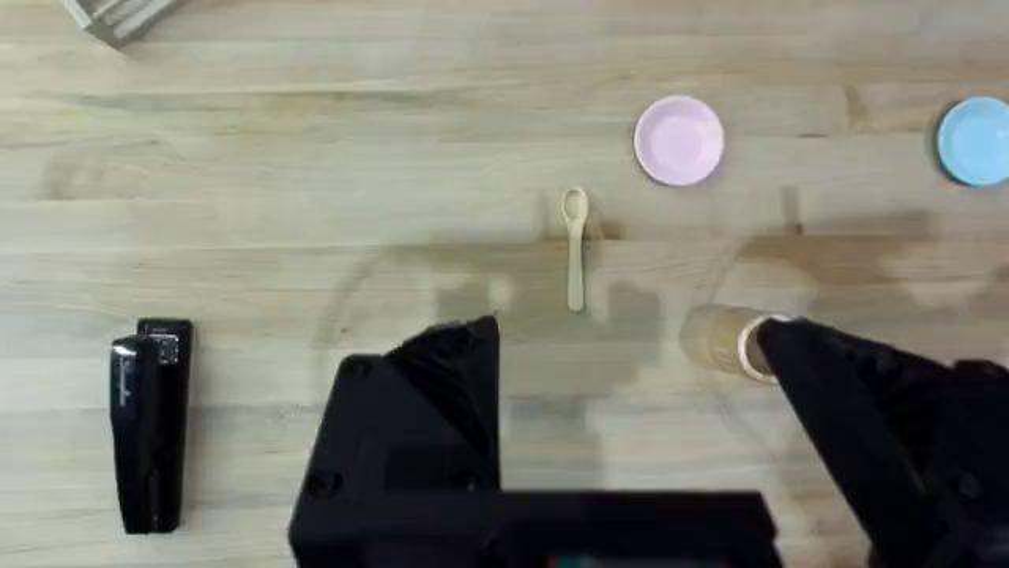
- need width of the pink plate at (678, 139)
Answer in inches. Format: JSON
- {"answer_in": 3.1}
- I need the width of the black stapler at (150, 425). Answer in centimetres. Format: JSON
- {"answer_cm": 5.6}
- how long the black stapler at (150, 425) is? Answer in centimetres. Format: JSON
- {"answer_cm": 17.0}
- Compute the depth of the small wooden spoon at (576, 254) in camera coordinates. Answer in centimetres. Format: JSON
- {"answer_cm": 50.8}
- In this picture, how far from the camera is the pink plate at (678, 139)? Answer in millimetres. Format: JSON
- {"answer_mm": 510}
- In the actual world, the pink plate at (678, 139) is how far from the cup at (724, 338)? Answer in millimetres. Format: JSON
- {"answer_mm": 179}
